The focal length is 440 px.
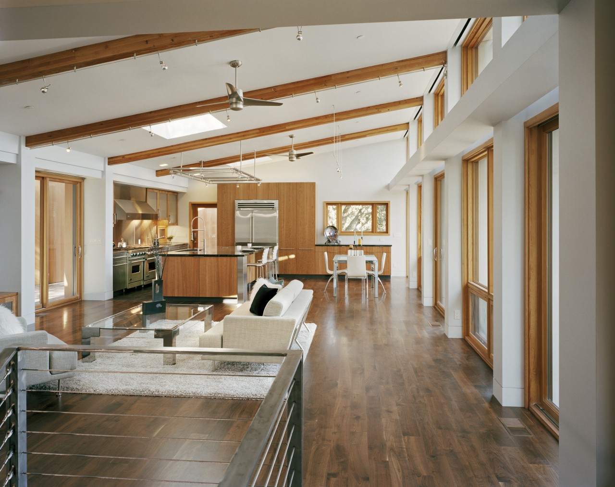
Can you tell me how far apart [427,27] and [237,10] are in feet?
11.2

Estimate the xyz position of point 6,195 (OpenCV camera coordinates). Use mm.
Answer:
(-4279, -686, 6297)

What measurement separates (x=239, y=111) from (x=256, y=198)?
501 cm

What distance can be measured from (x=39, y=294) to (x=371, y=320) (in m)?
5.37

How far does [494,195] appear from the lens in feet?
11.6

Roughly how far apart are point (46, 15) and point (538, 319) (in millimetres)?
3563

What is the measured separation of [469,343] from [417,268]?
4836 millimetres

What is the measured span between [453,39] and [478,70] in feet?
2.45

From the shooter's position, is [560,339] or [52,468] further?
[52,468]

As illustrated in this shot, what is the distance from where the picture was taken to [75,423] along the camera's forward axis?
3100mm

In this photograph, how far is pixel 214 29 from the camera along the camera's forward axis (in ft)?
7.16

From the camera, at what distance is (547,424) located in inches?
119

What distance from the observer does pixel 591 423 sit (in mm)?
1709

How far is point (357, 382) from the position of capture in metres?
3.97

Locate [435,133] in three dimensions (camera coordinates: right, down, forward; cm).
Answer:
(148, -128, 515)

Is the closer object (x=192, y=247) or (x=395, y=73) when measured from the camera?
(x=395, y=73)

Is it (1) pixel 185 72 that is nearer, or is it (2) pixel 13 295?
(1) pixel 185 72

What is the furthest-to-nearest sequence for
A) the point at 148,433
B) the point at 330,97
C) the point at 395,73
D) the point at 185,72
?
the point at 330,97 > the point at 395,73 > the point at 185,72 > the point at 148,433

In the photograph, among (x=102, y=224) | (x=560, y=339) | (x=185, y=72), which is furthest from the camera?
(x=102, y=224)

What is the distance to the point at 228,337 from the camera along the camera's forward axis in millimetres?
3984

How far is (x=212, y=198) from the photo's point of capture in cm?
1272

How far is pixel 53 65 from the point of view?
395cm

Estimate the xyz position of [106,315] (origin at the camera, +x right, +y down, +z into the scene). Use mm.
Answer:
(-3126, 1117, 6887)
